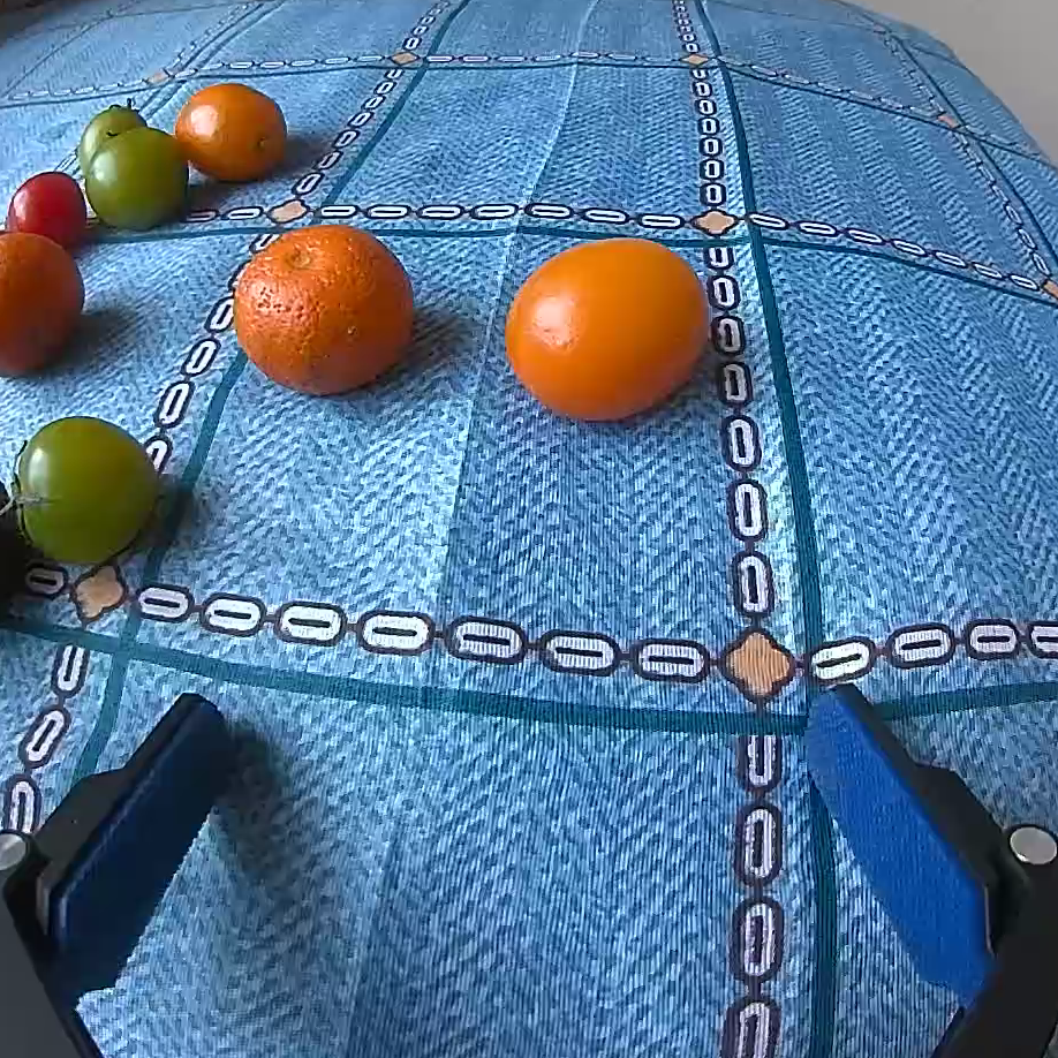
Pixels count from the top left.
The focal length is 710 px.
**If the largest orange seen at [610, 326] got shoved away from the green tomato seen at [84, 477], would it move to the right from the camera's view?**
yes

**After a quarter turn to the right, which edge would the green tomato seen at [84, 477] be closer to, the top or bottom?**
top

